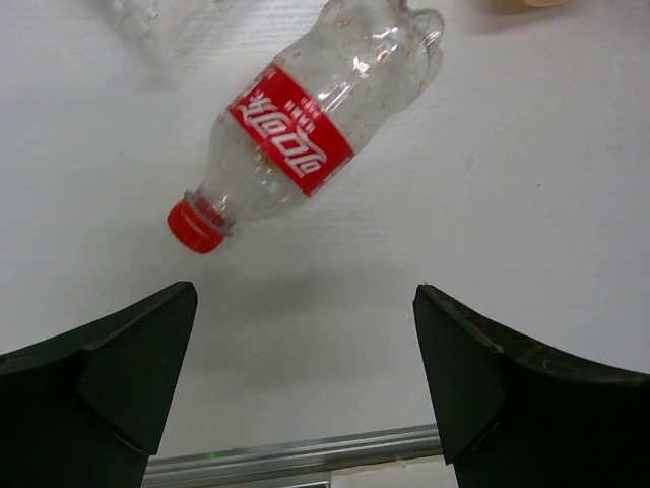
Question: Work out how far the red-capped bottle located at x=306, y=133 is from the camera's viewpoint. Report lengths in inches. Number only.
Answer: 6.8

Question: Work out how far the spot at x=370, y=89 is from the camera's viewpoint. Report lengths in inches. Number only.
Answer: 6.9

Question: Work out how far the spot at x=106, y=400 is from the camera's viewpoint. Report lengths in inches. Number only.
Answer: 3.5

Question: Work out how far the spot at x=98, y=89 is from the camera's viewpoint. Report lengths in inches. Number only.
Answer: 8.2

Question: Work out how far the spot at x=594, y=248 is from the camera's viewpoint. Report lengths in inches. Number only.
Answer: 11.0

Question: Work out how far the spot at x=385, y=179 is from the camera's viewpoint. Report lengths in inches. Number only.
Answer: 9.6

